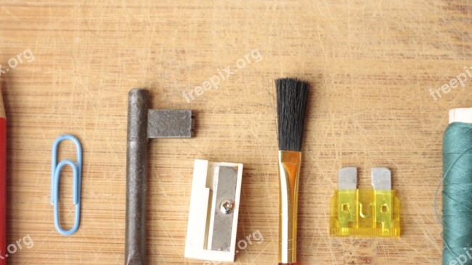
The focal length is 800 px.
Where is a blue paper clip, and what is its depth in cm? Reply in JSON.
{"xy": [76, 183], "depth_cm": 21.7}
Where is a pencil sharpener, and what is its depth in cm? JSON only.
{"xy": [213, 211], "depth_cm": 21.1}
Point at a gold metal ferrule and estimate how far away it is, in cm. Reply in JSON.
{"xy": [288, 203], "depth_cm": 21.2}
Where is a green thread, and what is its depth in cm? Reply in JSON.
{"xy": [464, 196], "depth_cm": 20.9}
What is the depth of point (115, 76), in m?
0.220
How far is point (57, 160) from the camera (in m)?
0.219
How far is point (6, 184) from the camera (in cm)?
21.7
